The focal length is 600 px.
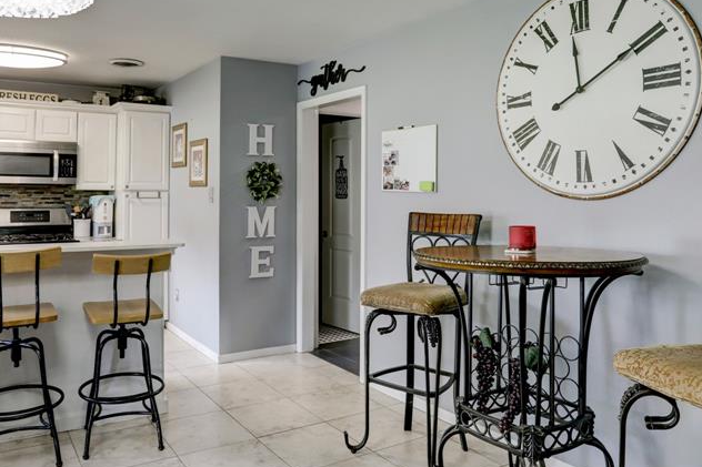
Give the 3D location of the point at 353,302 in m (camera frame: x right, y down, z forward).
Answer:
(0.01, 0.64, 5.73)

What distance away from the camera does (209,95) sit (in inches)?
186

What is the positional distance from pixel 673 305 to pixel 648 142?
26.5 inches

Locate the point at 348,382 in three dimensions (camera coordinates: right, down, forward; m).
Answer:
(-0.04, 1.04, 4.33)

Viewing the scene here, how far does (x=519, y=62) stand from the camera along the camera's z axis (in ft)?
10.2

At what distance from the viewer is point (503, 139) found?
3.22 m

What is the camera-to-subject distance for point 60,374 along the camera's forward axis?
3.25 meters

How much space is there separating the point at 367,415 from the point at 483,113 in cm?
172

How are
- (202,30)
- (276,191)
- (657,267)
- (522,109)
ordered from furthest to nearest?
(276,191) > (202,30) > (522,109) > (657,267)

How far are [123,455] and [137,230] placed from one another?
286 centimetres

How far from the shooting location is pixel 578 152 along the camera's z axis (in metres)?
2.89

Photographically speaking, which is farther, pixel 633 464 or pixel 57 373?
pixel 57 373

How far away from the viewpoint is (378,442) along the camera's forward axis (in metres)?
3.36

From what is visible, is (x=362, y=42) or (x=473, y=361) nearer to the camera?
(x=473, y=361)

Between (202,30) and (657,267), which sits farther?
(202,30)

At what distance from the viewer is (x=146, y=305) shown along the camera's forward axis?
3.10 meters

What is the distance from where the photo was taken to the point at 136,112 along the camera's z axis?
17.9 feet

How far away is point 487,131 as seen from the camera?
331 cm

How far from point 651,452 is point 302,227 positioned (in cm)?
290

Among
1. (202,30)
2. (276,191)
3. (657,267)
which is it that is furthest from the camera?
(276,191)

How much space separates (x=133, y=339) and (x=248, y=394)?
894 mm

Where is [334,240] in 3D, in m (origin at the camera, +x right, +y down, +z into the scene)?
(-0.18, 0.06, 5.90)

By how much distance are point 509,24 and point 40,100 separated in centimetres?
426
